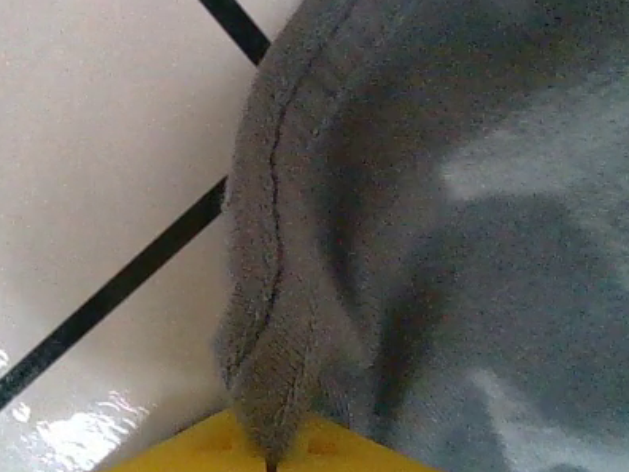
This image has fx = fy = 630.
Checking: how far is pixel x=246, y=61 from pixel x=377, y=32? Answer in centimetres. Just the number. 1.9
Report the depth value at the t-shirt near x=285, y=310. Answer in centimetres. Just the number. 9.1
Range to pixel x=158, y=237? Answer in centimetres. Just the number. 9.5
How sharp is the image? Grainy and slightly blurry
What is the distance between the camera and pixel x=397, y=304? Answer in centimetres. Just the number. 10.3
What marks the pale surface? Dark straight lines
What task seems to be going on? Handling a piece of fabric
